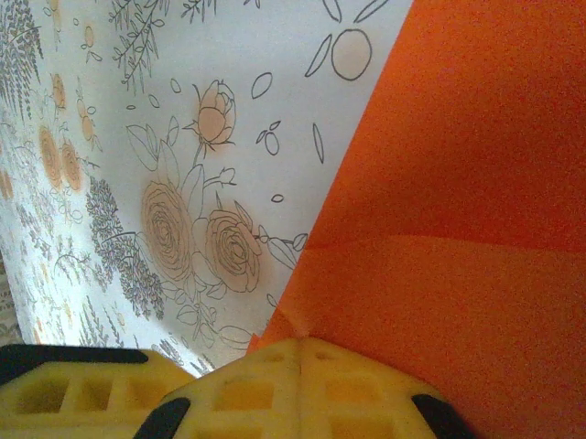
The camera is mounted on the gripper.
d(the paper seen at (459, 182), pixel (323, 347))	4.8 cm
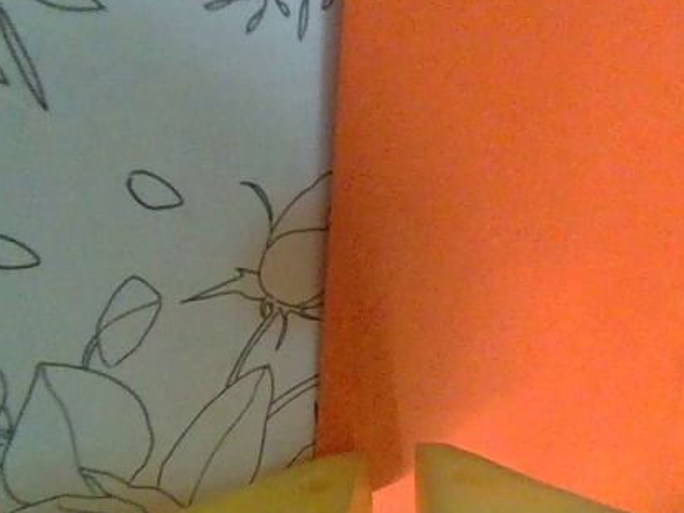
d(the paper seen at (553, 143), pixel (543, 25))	1.7 cm
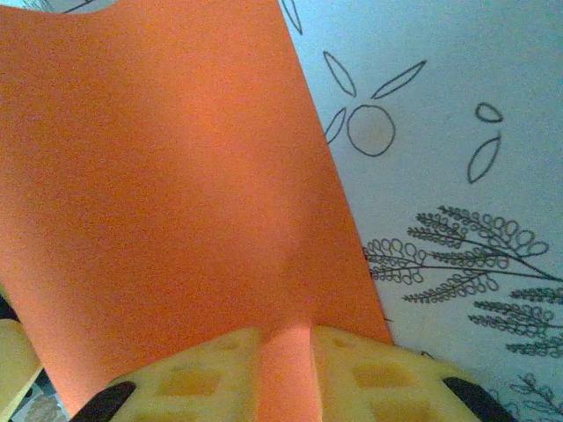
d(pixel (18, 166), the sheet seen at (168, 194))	4.3 cm
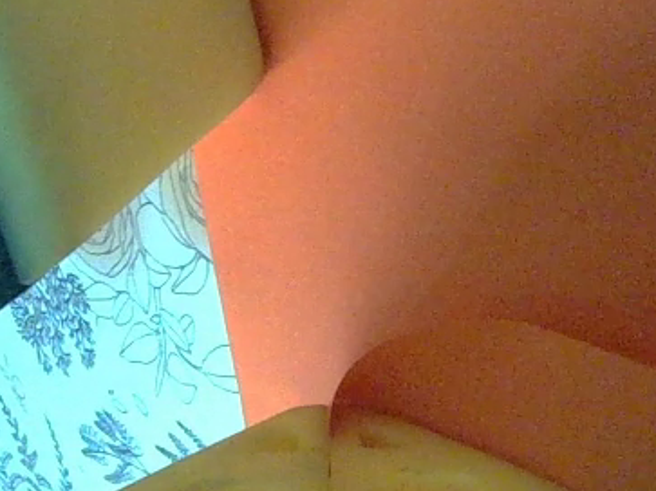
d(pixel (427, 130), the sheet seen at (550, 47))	1.7 cm
